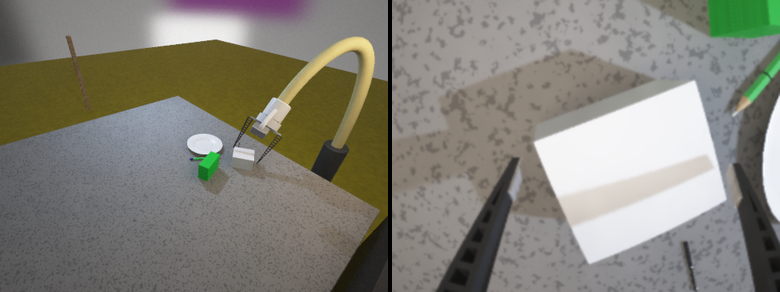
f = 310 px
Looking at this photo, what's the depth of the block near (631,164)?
0.130 m
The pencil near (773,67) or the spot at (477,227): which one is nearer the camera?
the spot at (477,227)
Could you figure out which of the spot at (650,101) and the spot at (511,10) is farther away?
the spot at (511,10)
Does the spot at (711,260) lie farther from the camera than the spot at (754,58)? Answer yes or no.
yes
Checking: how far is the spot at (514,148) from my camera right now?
0.168 m
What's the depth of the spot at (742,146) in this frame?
0.188 m
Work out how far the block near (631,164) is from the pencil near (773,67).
0.125 m
